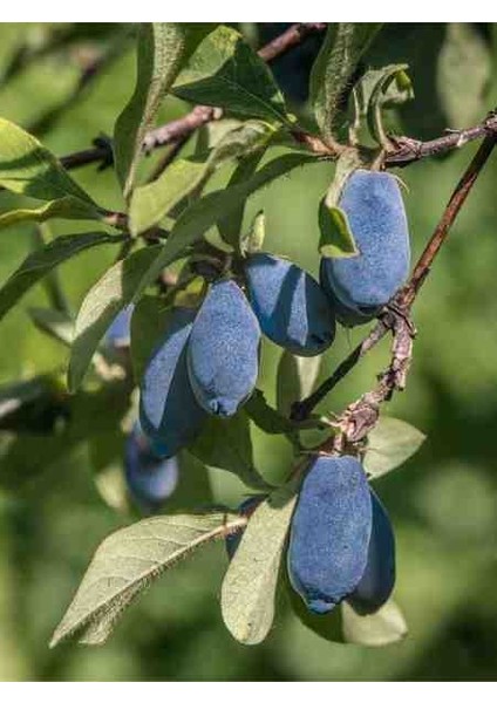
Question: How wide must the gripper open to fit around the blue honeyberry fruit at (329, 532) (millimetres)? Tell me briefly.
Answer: About 10 millimeters across.

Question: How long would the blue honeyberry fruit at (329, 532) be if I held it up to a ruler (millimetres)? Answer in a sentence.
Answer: I'd say 20 millimeters.

